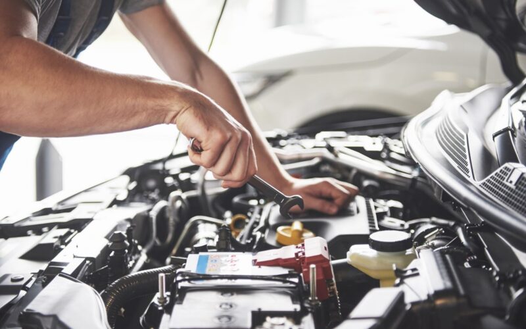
How far does the red battery terminal cover lie from the point of view of this shot? Measure in metres. No need to be exact. Leave out the unit. 1.2
How far back from the lens is the spot at [203, 209]? Measure in metres. No need to be exact. Leave out the unit. 1.8
the depth at the open-end wrench located at [265, 189]? Measure in metres. No need to be exact. Leave out the unit. 1.3
